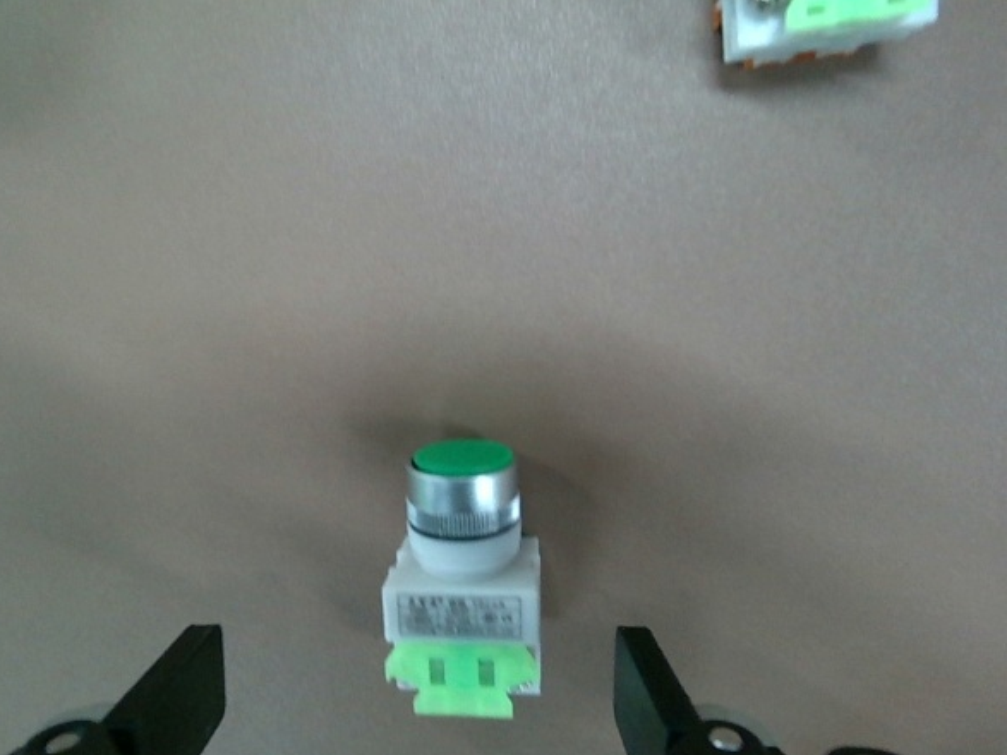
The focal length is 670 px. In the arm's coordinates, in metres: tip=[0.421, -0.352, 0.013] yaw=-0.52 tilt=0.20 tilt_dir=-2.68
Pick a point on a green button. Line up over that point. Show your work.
Green button: at (452, 459)
Where the gripper would land: (421, 641)
Error right in the image ≈ 0.008 m
Error up in the image ≈ 0.046 m
Image right, in the arm's axes = (cos(yaw), sin(yaw)) = (cos(-0.52), sin(-0.52)) = (0.868, -0.497)
Image up, in the arm's axes = (-sin(yaw), cos(yaw)) = (0.497, 0.868)
Move = error right · image right + error up · image up = 0.008 · (0.868, -0.497) + 0.046 · (0.497, 0.868) = (0.030, 0.036) m
Goal = tip + move = (0.421, -0.352) + (0.030, 0.036) = (0.451, -0.316) m
Length of the move = √(0.030² + 0.036²) = 0.047 m
Lined up to begin with (within 0.02 m)? 0.047 ≥ 0.02, so no
